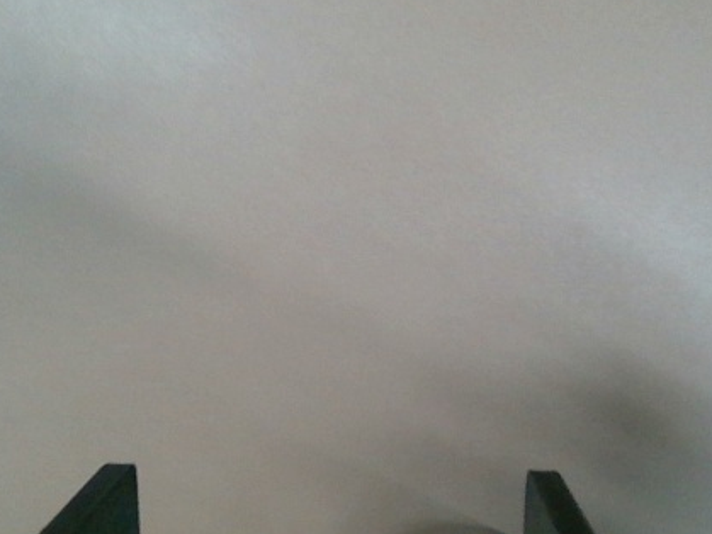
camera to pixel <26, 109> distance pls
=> ~17.4 inches
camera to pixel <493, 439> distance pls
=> ~18.2 inches
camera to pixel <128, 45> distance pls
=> ~17.2 inches
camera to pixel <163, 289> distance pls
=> ~17.9 inches
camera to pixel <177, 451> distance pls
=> ~18.4 inches
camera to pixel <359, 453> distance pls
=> ~18.3 inches
